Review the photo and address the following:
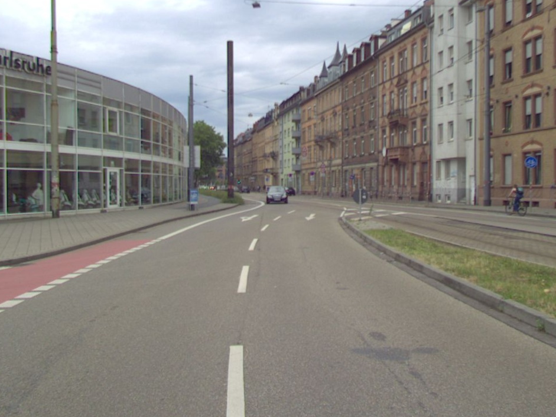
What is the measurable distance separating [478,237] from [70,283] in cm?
1077

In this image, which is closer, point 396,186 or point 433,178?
point 433,178

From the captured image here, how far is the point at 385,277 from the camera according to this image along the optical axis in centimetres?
938

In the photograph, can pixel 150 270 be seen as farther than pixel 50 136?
No

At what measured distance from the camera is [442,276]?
900cm

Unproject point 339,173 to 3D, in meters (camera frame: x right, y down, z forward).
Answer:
(7.92, -4.33, 76.37)

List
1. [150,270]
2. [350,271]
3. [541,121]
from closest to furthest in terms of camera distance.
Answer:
[350,271], [150,270], [541,121]

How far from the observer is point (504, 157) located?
3880 cm

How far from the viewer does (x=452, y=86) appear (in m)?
43.9

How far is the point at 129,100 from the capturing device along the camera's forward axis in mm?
33904

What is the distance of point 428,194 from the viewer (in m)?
43.6

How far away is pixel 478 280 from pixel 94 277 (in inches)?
253

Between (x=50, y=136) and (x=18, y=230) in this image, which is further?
(x=50, y=136)

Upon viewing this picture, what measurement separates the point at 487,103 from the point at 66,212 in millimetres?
27054

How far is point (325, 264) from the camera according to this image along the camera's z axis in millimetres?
11181

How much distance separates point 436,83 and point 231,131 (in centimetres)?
1651

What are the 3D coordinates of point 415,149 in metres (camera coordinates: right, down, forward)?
(12.06, -5.05, 52.25)

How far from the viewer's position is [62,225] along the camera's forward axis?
22.7 meters

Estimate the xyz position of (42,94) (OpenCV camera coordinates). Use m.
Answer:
(-10.88, -5.13, 26.72)

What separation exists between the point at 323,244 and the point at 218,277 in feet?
19.0

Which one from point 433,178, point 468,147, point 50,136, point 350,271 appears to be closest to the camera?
point 350,271

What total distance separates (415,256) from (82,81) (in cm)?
2329

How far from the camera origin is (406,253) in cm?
1149
